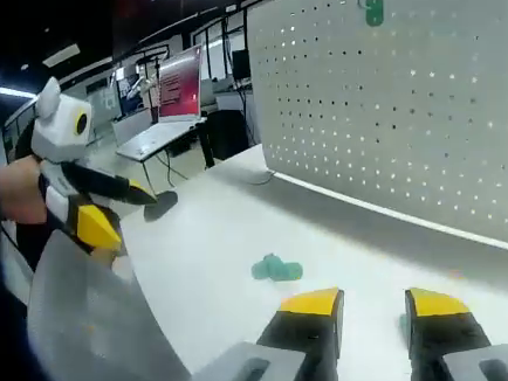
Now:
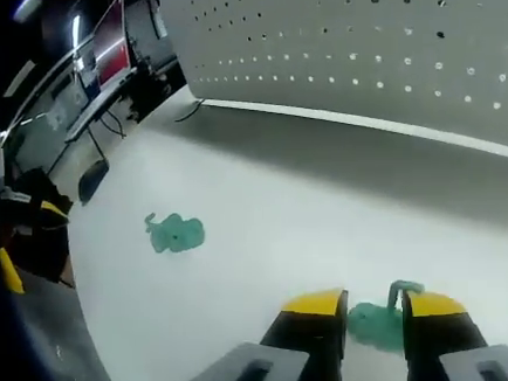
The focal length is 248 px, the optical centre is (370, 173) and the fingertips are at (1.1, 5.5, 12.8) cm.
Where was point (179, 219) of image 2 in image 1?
[279, 259]
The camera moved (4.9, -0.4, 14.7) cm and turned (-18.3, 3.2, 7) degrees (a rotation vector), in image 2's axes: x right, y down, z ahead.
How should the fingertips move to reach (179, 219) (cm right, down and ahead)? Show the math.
In image 1: (279, 259)
Lens distortion: too large to triangulate
Depth by eye ≈ 17.5 cm
Right of the camera ≈ -17.6 cm
Down from the camera ≈ 4.2 cm
From the fingertips = (right, down, depth) − fingertips = (-17.6, 4.2, 17.5) − (1.1, 5.5, 12.8) = (-18.7, -1.3, 4.7) cm
If I closed now, would that point be between the fingertips? no
